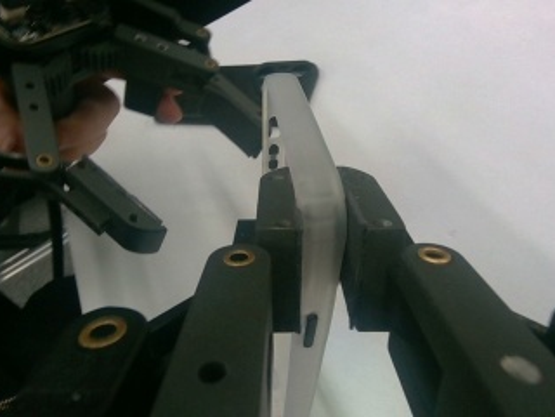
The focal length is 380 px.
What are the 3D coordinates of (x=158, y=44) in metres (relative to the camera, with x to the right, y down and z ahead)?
(-0.054, -0.075, 0.173)

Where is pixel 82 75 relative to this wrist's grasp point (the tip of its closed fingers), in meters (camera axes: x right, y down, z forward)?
(-0.101, -0.067, 0.061)

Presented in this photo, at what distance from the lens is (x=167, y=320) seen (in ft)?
0.232

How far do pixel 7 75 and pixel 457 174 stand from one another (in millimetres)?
257

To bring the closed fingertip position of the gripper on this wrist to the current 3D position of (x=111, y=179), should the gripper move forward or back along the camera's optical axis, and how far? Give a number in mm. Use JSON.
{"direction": "forward", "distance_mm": 27}

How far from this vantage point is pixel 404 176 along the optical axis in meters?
0.270

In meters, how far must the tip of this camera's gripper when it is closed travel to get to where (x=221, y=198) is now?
0.206

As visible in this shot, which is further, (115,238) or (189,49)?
(189,49)

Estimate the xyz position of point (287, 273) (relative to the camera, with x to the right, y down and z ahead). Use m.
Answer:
(0.002, 0.014, 0.080)

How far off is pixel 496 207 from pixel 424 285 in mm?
207

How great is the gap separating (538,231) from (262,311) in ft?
0.740

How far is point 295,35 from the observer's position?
16.26 inches

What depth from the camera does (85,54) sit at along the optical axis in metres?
0.168

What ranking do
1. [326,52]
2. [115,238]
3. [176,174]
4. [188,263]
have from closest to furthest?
[115,238] → [188,263] → [176,174] → [326,52]

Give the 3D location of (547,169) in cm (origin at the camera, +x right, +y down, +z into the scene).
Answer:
(17.7, -2.6, 24.1)

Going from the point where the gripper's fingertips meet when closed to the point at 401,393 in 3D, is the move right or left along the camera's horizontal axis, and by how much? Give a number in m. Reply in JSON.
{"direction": "right", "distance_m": 0.053}

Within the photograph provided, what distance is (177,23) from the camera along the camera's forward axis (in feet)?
0.607

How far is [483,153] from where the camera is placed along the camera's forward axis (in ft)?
0.861

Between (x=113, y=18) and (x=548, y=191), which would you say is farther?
(x=548, y=191)

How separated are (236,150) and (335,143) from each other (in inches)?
3.48

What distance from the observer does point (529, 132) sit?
0.855 feet

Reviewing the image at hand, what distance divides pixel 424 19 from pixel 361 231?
36.8cm

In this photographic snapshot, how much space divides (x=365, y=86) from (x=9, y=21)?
0.869 ft

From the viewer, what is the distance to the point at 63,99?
0.593 feet

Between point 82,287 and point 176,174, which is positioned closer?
point 82,287

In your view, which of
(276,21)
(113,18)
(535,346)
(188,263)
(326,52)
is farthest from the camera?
(276,21)

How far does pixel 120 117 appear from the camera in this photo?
16.53 inches
